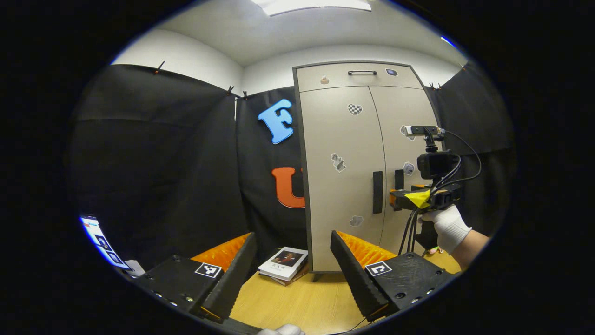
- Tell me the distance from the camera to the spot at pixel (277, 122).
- About 99.8 centimetres
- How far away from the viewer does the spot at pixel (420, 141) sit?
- About 35.8 centimetres
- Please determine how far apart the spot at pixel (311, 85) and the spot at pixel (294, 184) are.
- About 69.5 centimetres
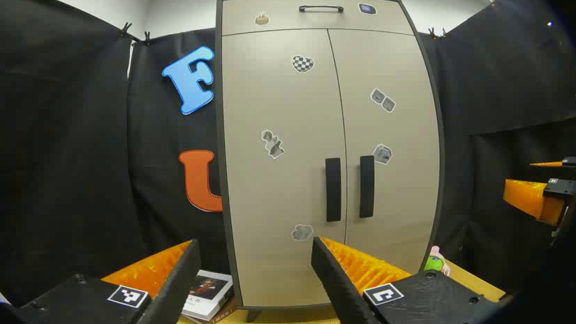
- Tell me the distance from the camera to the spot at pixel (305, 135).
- About 45.9 centimetres
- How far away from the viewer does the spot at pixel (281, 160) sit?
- About 45.9 centimetres
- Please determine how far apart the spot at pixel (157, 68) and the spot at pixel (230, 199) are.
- About 88.5 centimetres
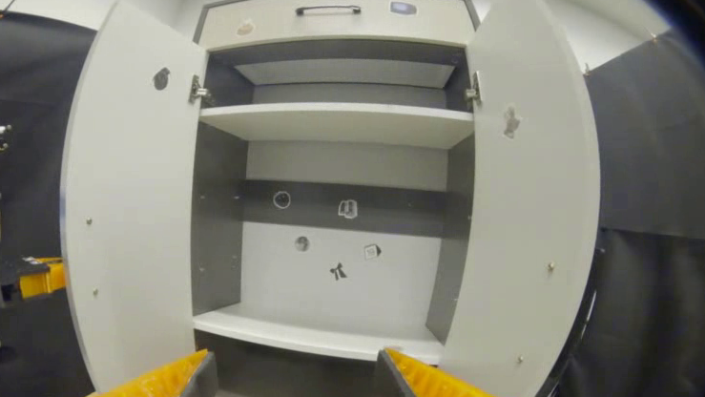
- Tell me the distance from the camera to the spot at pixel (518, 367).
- About 22.1 centimetres
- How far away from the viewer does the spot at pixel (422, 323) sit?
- About 76.8 centimetres
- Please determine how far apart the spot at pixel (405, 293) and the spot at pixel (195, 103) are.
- About 71.2 centimetres
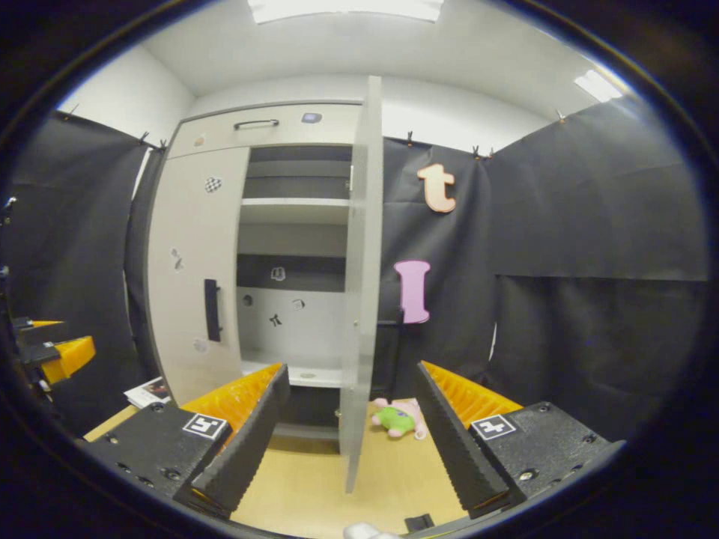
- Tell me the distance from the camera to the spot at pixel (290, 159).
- About 55.4 centimetres
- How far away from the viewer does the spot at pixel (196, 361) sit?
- About 43.6 centimetres
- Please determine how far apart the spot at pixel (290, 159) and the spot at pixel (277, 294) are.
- About 50.1 centimetres
